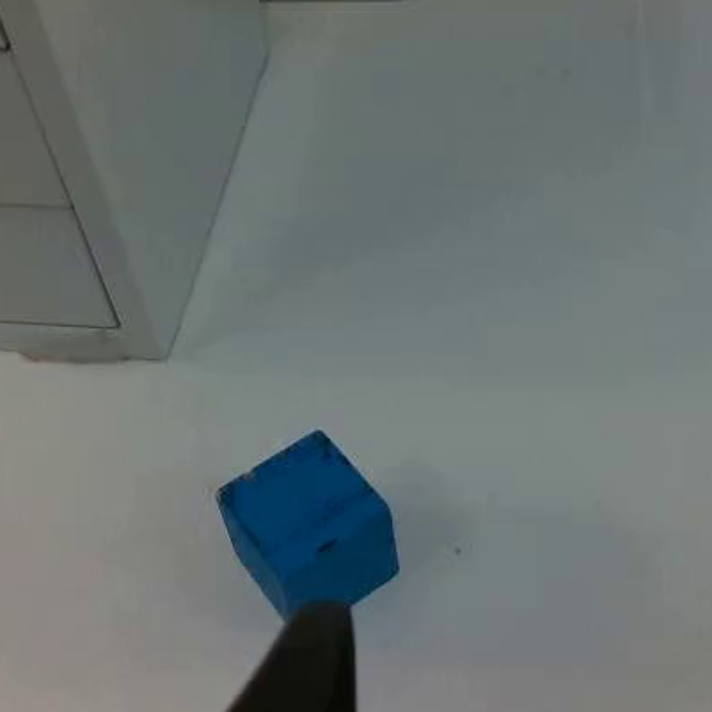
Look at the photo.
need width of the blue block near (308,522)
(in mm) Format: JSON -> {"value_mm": 58}
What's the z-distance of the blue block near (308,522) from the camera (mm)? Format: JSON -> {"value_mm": 401}
